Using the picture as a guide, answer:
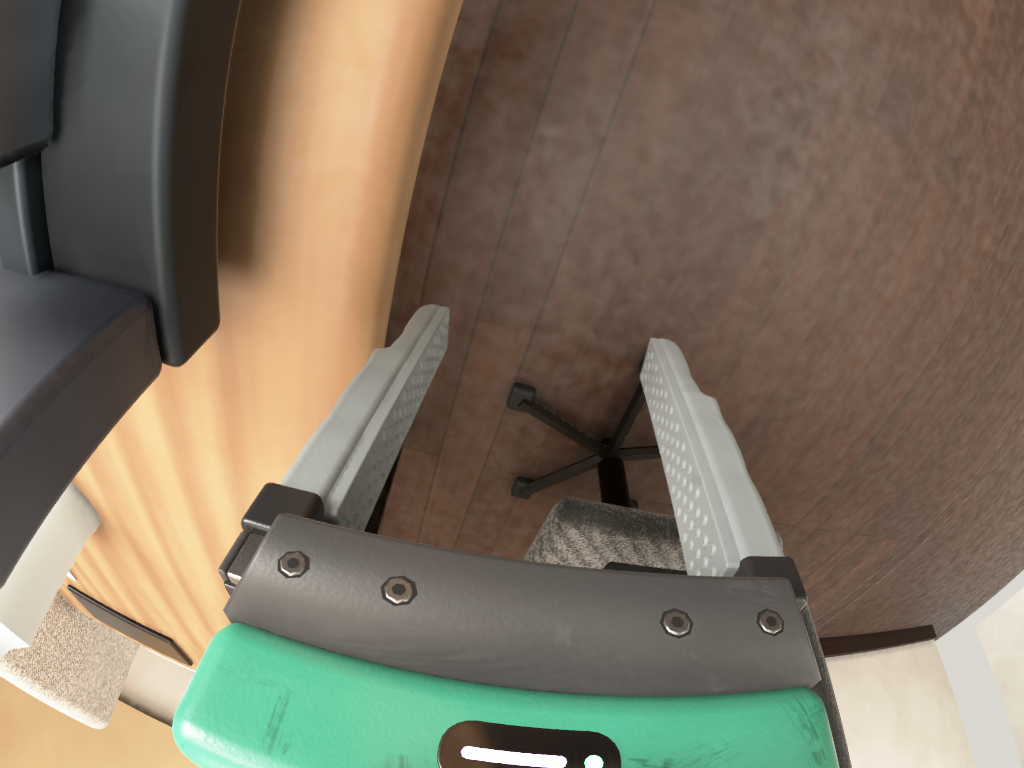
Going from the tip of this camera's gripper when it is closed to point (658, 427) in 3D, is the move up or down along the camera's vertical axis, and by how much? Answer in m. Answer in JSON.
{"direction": "down", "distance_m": 0.028}

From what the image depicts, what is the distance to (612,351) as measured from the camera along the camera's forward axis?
1.063 meters

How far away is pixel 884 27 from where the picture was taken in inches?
21.51

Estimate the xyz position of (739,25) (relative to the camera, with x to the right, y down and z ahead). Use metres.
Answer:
(0.423, -0.667, 0.620)

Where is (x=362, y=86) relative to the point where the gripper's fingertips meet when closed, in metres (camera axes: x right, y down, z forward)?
(-0.060, -0.078, -0.046)

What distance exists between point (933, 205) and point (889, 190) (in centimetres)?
16.8

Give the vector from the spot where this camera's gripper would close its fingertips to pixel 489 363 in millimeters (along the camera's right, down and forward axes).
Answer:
(-65, -33, 931)

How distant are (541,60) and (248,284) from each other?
0.779 metres

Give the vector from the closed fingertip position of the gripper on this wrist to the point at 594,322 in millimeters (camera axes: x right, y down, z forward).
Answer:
(170, -121, 854)

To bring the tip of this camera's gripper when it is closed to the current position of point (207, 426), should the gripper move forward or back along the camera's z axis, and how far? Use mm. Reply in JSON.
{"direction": "forward", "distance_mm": 45}

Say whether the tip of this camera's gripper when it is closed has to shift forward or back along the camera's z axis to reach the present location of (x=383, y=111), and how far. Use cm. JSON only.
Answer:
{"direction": "back", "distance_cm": 3.9}

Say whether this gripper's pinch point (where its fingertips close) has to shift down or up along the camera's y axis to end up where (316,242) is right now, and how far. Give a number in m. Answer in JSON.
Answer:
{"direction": "up", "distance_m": 0.036}

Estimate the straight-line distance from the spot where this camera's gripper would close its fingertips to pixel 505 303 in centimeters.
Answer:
85.2

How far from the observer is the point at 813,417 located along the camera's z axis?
3.789 feet

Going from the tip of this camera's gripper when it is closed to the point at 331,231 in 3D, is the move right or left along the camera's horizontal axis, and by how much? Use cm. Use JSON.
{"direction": "left", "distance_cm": 7.6}

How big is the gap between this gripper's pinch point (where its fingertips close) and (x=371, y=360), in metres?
0.067

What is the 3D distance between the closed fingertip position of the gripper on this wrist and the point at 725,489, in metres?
0.090

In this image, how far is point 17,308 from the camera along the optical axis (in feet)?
0.259

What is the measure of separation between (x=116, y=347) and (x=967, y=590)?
14.358 feet

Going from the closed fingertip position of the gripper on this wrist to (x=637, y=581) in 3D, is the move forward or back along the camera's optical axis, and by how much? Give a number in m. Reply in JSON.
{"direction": "back", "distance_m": 0.107}
